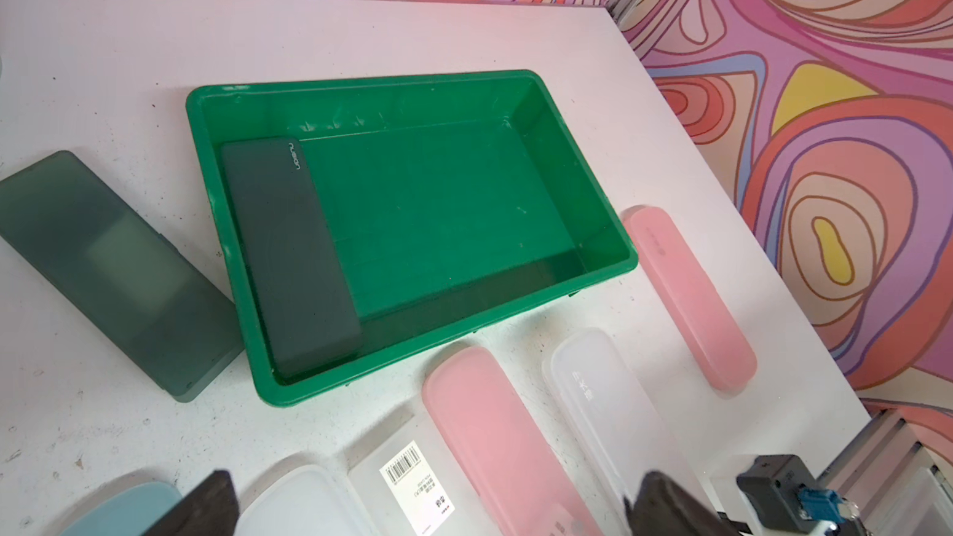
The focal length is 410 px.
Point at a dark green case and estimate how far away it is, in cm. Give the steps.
Location: (104, 269)
Edges: (16, 173), (222, 369)
Size in pixels = √((222 − 16)² + (369 − 173)²) = 284 px
Physical size ≈ 19.9 cm
Distance = focal length × physical size / size in pixels = 410 × 19.9 / 284 = 28.7 cm
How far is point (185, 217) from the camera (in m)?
0.347
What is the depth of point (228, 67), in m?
0.422
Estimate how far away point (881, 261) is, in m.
0.541
